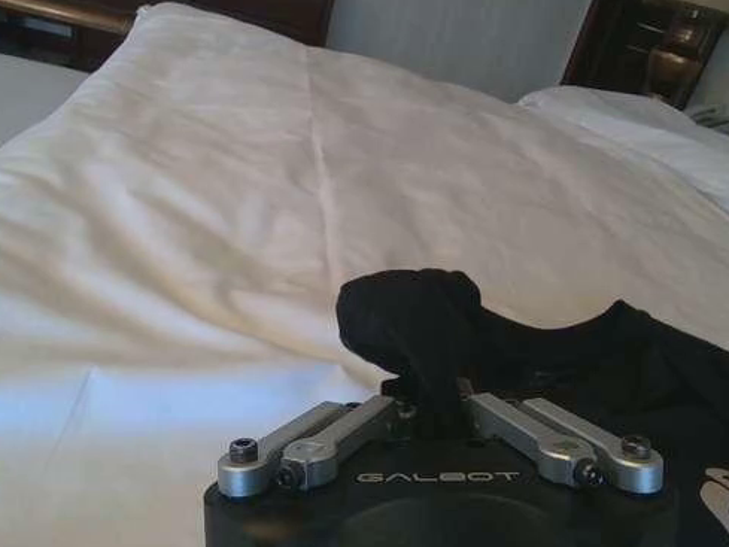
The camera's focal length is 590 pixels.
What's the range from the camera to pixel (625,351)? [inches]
15.5 inches.
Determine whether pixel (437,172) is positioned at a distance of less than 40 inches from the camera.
Yes.
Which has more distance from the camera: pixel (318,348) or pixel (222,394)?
Pixel (318,348) is farther.
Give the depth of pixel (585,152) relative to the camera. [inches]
Maybe 42.5 inches.
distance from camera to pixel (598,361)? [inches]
15.2 inches from the camera.
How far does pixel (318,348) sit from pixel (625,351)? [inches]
Looks like 8.3 inches.
